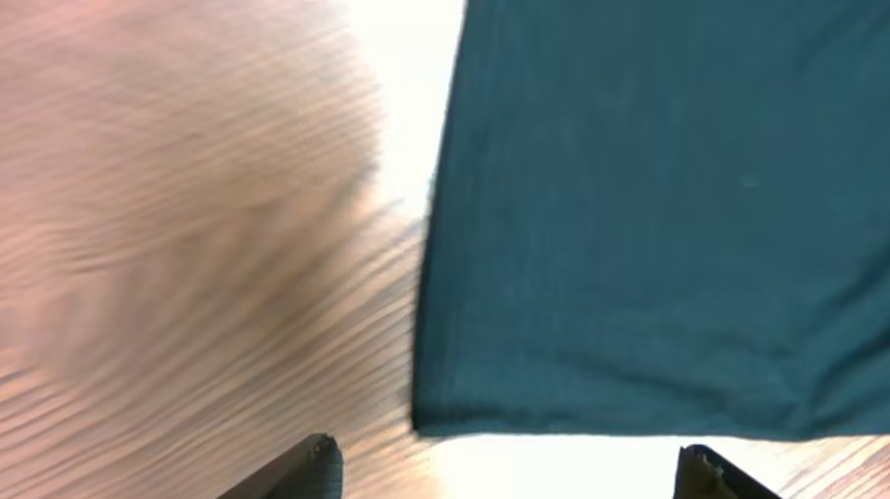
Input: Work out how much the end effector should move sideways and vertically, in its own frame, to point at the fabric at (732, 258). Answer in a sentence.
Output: It's 124mm to the right and 52mm down.
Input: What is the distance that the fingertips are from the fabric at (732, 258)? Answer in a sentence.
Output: That's about 244mm.
